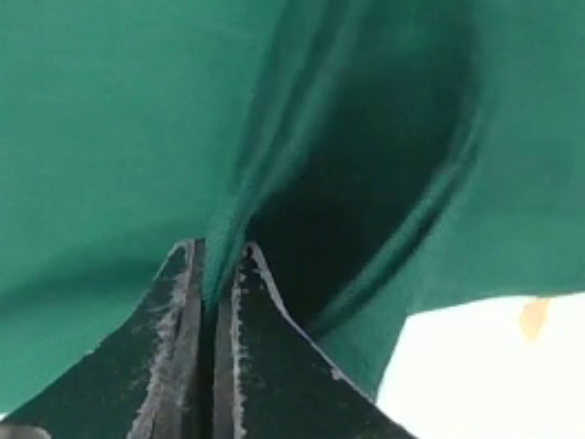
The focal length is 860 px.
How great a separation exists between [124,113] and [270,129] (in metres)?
0.031

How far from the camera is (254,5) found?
161 millimetres

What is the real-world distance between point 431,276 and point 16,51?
99 millimetres

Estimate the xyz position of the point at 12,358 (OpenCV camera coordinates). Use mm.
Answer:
(-65, 32, 204)

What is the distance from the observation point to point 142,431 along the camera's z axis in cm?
7.6

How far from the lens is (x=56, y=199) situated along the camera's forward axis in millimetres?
185

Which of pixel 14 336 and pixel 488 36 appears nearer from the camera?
pixel 488 36

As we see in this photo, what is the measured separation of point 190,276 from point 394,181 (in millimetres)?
58

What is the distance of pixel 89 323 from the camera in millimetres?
198

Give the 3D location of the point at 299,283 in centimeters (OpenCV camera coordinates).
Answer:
(0.1, 1.2, 17.6)

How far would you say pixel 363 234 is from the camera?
17.4cm

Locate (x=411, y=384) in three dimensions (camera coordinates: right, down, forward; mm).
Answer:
(29, 40, 218)

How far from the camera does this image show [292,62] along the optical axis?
0.162 metres

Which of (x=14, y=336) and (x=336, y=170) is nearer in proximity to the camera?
(x=336, y=170)

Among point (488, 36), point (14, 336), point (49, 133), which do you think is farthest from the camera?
point (14, 336)

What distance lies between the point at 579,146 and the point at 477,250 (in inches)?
1.25

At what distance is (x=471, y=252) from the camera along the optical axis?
0.185 m

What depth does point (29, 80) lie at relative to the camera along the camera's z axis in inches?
6.82

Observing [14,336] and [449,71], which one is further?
[14,336]

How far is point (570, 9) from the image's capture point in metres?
0.151

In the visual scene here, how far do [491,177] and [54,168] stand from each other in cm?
9.1

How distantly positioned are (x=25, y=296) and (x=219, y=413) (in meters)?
0.127

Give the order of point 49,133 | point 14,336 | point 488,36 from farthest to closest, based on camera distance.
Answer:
1. point 14,336
2. point 49,133
3. point 488,36
